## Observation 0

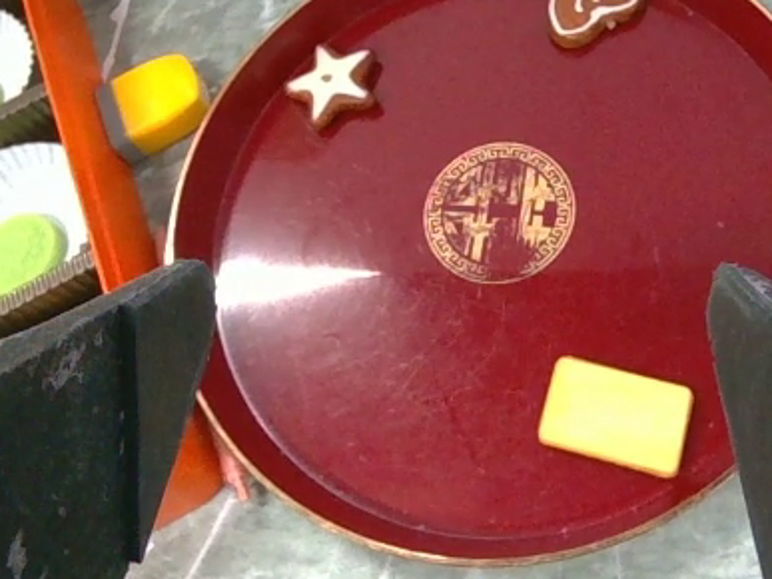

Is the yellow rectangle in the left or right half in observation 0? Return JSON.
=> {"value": "right"}
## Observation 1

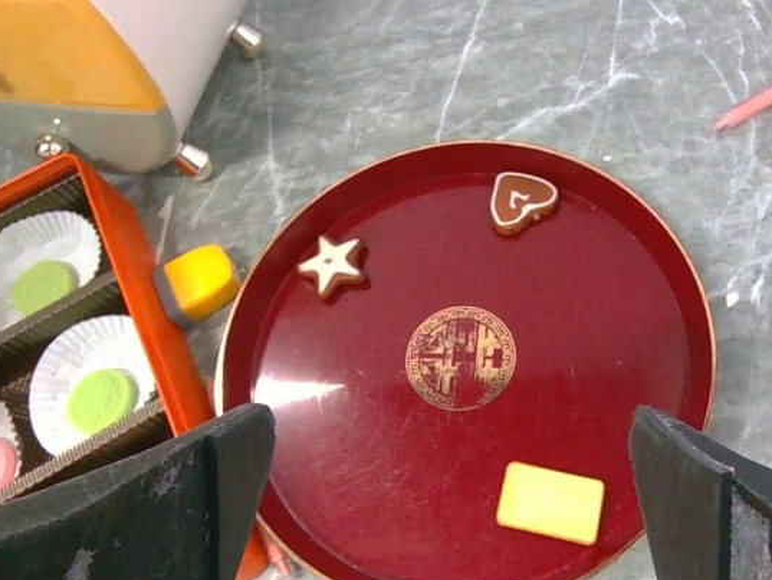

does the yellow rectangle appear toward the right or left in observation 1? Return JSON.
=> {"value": "right"}
